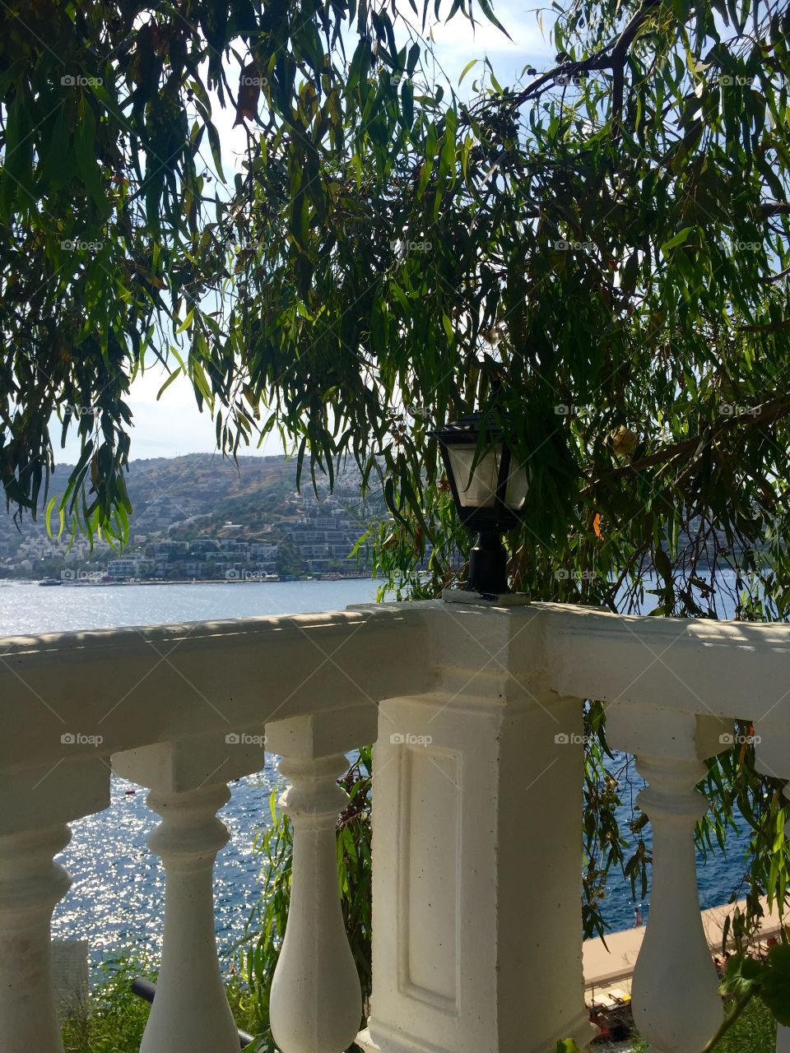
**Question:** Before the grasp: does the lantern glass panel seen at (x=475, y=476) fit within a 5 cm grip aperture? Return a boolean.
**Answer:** false

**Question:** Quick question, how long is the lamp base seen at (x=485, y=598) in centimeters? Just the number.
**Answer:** 17

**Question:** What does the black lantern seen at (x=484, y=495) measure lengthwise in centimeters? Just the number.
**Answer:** 37

